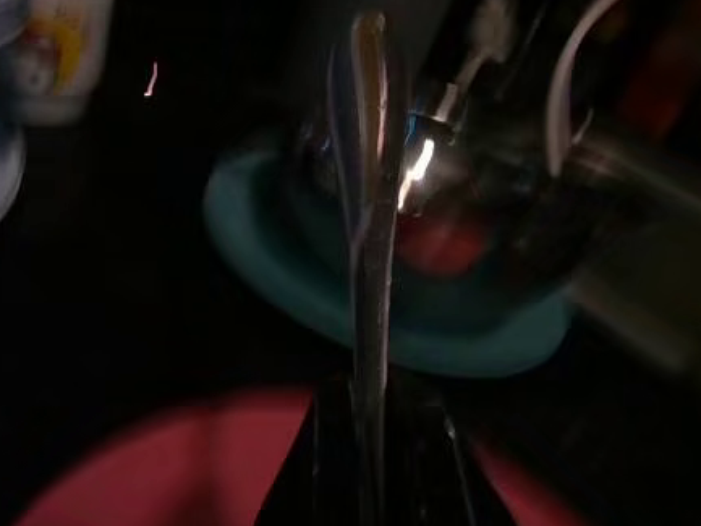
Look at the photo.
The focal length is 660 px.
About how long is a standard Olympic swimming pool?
50 metres
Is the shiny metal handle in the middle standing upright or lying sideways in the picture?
Upright
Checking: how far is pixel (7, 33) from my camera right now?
271 mm.
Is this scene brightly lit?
No, it's quite dark.
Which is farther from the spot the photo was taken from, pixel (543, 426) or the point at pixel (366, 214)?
Pixel (543, 426) is further away.
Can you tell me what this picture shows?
A dim, blurry close-up shows a shiny metal utensil handle held upright by a dark gripper, with a teal dish holding something shiny and a red rounded surface on a dark background.
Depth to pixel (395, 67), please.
120 mm or so.
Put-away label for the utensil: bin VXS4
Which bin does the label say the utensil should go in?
Bin VXS4
